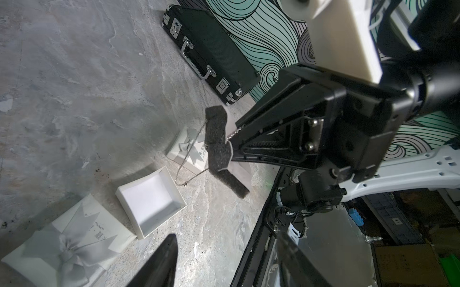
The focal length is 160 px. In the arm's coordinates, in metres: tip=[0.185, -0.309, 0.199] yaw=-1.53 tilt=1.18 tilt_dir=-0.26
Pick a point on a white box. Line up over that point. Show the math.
White box: pixel (151, 198)
Spot straight below the gripper: (146, 255)
Error right in the picture ~ -0.013 m (measured in the arm's xy plane; from this camera angle, the point appears right of the landing spot)
Error up in the picture ~ 0.072 m
Picture right, in the arm's axes = (cos(yaw), sin(yaw)) = (cos(-1.53), sin(-1.53)) = (0.041, -0.999)
Picture up, in the arm's axes = (-sin(yaw), cos(yaw)) = (0.999, 0.041)
Move = error right * picture right + error up * picture up = -0.013 * (0.041, -0.999) + 0.072 * (0.999, 0.041) = (0.071, 0.016) m
Target = tip + move = (0.185, -0.309) + (0.071, 0.016) = (0.256, -0.293) m
Distance to move = sqrt(0.071**2 + 0.016**2) = 0.073 m
Already lined up (within 0.02 m)? 0.073 >= 0.02, so no
